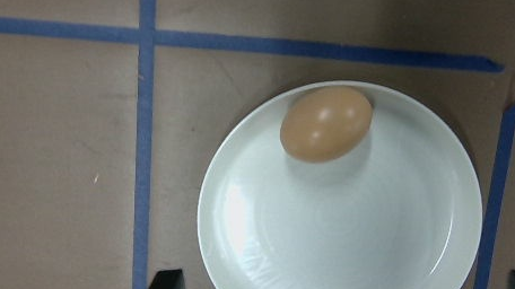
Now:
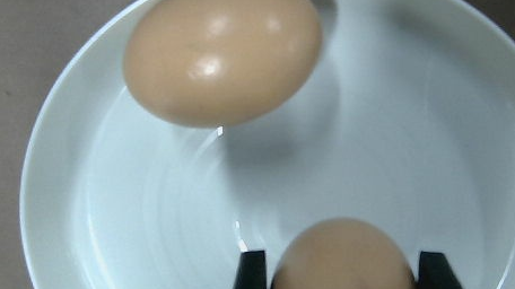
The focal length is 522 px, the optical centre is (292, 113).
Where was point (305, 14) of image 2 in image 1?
[362, 111]
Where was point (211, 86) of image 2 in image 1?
[318, 140]
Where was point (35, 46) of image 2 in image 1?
[213, 106]
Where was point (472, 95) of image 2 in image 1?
[434, 156]
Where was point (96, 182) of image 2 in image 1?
[235, 181]
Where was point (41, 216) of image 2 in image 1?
[206, 196]
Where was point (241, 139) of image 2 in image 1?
[314, 166]
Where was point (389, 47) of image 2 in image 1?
[395, 128]
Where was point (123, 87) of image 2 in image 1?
[260, 133]
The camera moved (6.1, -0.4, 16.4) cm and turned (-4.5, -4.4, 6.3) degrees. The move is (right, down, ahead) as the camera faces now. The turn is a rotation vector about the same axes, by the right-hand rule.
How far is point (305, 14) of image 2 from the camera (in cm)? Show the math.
In image 1: (362, 111)
Lens distortion: small
With the camera's turn undone = (362, 111) rotated by (4.5, 4.4, -6.3) degrees = (401, 60)
Parallax in x = 401 - 305 = 96 px
Pixels from centre = 401 - 292 = 109 px
Depth = (focal length * move right - pixels from centre * move ahead) / parallax = (522 * 6.1 - 109 * 16.4) / 96 = (3184.2 - 1787.6) / 96 = 1396.6 / 96 = 14.5 cm
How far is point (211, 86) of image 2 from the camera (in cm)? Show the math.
In image 1: (318, 140)
Lens distortion: small
With the camera's turn undone = (318, 140) rotated by (4.5, 4.4, -6.3) degrees = (359, 94)
Parallax in x = 359 - 211 = 148 px
Pixels from centre = 359 - 292 = 67 px
Depth = (focal length * move right - pixels from centre * move ahead) / parallax = (522 * 6.1 - 67 * 16.4) / 148 = (3184.2 - 1098.8) / 148 = 2085.4 / 148 = 14.1 cm
